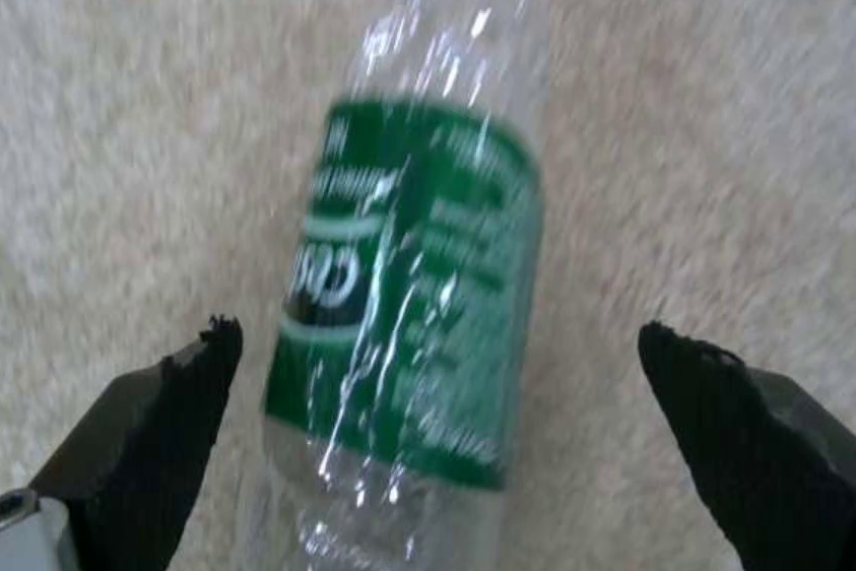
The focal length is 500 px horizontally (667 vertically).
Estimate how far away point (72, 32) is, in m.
0.169
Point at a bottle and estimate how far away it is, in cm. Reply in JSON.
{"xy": [371, 499], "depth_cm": 9.3}
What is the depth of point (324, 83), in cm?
16.8
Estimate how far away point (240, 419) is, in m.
0.148
